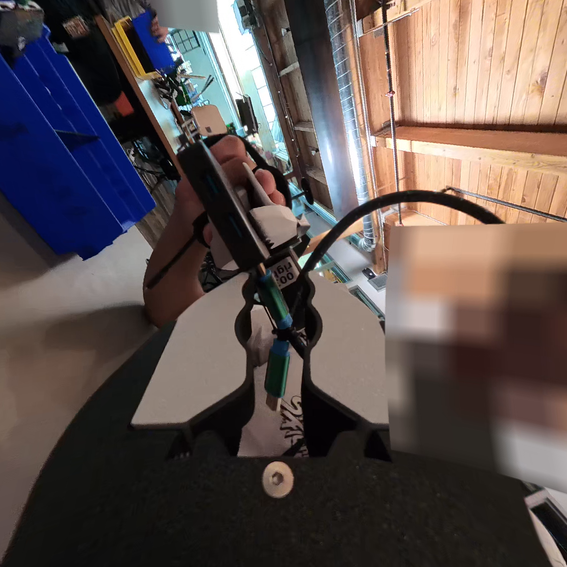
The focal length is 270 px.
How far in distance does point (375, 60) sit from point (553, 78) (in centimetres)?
217.9

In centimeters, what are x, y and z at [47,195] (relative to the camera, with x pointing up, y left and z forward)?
(10.6, 28.8, 32.7)

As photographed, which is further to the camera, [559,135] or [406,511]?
[559,135]

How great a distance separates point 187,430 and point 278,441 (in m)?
0.386

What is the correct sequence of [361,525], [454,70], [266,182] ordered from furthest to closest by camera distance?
[454,70]
[266,182]
[361,525]

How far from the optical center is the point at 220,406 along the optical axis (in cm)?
6.4

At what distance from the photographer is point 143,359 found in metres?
0.077

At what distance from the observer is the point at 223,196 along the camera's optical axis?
0.121 metres

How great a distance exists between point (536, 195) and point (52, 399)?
3.554 m

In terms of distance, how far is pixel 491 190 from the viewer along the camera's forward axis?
115.66 inches

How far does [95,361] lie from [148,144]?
13.002 feet

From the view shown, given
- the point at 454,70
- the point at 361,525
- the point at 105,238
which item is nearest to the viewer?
the point at 361,525

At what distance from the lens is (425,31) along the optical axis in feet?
9.671

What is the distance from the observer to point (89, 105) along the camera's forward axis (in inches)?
17.96

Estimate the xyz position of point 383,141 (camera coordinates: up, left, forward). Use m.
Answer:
(1.928, -1.356, 3.748)

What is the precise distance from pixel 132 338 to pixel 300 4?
4.509m

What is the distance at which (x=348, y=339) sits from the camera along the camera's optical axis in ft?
0.279

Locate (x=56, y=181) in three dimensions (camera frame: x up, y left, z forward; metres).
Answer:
(0.120, 0.272, 0.321)

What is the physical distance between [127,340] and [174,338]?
41.2cm

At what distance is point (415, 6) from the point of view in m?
2.506

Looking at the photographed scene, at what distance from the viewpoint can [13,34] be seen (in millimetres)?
338

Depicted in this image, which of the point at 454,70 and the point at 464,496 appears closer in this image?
the point at 464,496

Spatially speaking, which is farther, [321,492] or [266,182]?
[266,182]
